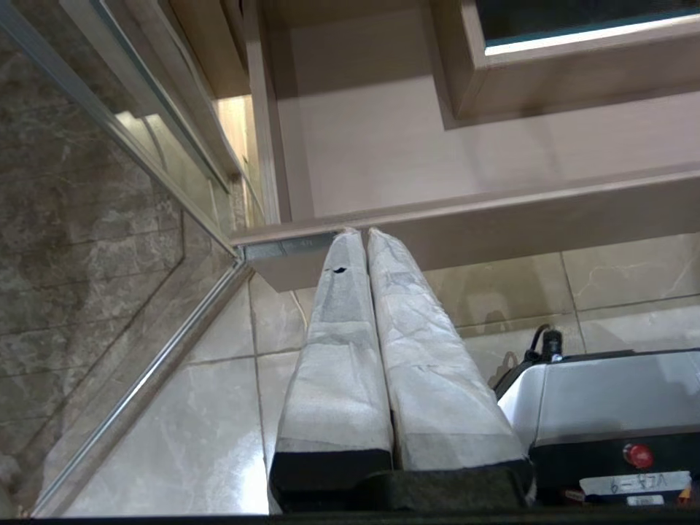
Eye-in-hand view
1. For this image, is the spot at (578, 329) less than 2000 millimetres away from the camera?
yes
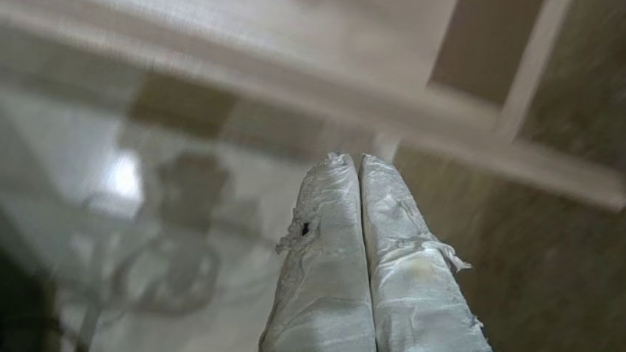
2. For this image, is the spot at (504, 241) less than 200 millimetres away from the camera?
no
